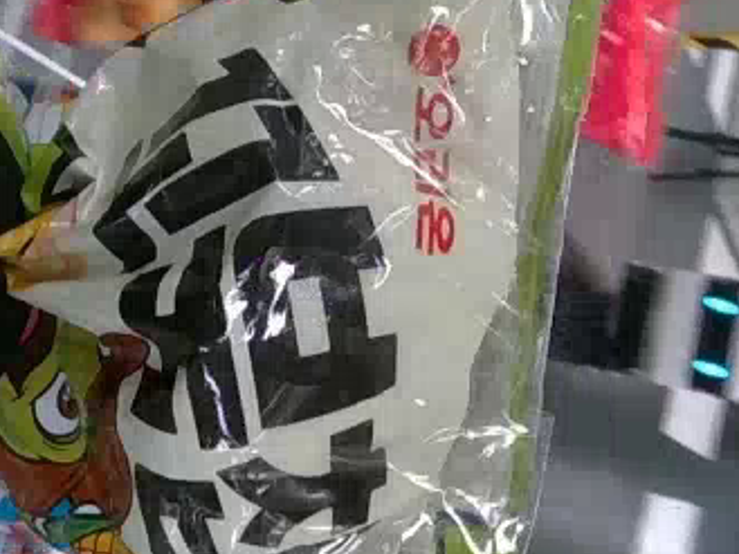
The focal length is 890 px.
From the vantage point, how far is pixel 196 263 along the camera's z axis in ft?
0.41

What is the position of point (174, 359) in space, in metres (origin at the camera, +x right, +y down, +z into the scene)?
(-0.027, 0.012, 0.124)

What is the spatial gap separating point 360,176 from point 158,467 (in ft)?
0.17

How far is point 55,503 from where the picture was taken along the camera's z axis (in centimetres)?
15.4

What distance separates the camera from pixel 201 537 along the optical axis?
0.13 metres

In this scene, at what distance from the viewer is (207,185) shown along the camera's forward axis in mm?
124

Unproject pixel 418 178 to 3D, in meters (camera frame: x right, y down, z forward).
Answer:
(0.007, -0.015, 0.132)

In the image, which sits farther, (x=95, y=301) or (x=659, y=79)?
(x=659, y=79)

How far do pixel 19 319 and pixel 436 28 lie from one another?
86mm

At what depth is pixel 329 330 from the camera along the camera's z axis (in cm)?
12.6

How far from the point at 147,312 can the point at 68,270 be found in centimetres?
1.8

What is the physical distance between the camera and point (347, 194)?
126mm

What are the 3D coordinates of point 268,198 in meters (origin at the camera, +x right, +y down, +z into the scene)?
(-0.014, -0.011, 0.123)

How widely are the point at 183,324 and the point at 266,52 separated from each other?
41 mm

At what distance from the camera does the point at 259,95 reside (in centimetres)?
12.6

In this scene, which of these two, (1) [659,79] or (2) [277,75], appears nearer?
(2) [277,75]

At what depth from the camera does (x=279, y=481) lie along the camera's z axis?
129 mm

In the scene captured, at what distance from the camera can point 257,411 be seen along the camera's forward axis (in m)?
0.12

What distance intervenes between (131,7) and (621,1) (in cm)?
17.0

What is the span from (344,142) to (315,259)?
0.058 ft
